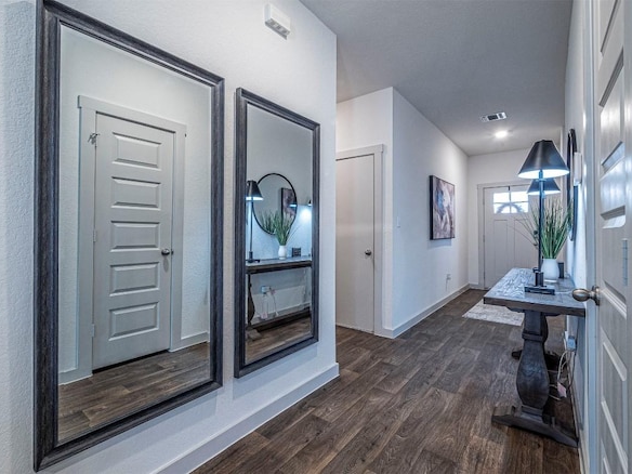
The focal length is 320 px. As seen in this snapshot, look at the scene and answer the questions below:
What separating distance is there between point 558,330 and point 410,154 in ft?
8.72

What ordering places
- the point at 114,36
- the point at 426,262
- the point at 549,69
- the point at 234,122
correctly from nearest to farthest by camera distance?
1. the point at 114,36
2. the point at 234,122
3. the point at 549,69
4. the point at 426,262

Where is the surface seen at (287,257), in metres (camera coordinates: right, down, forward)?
(-0.18, 0.13, 2.06)

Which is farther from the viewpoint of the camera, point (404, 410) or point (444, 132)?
point (444, 132)

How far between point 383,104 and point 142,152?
108 inches

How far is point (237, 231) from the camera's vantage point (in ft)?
5.54

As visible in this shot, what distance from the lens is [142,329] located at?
137 centimetres

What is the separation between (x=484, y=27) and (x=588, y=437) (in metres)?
2.62

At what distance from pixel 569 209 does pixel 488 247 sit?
3912 millimetres

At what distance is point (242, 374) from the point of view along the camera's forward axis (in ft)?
5.56

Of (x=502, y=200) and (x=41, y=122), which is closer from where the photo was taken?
(x=41, y=122)

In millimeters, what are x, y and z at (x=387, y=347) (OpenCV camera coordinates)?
(692, 1067, 3096)

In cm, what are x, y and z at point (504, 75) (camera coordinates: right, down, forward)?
(182, -156, 311)

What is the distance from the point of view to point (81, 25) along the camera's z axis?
113cm

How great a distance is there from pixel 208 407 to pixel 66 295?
33.4 inches

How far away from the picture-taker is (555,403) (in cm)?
213

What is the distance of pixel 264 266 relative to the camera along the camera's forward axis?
190 cm

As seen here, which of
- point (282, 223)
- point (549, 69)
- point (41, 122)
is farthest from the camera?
point (549, 69)

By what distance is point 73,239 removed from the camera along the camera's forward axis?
113 cm

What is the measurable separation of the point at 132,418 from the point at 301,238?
1290 millimetres

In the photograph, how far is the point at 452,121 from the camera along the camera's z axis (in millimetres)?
4399

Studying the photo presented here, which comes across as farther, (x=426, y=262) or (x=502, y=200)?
(x=502, y=200)

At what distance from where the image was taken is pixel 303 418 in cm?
193
